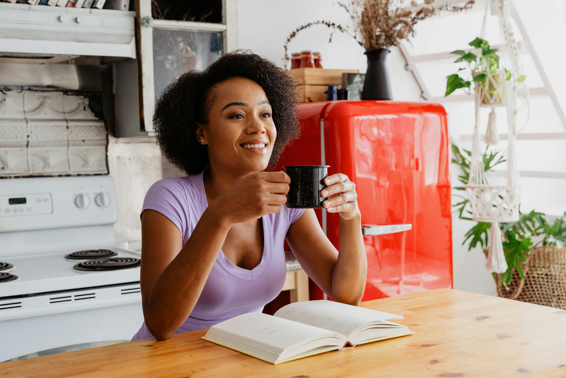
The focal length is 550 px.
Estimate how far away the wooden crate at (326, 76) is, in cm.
255.7
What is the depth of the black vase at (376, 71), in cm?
242.2
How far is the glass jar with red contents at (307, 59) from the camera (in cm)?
259.2
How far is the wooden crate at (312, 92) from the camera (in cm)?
253.1
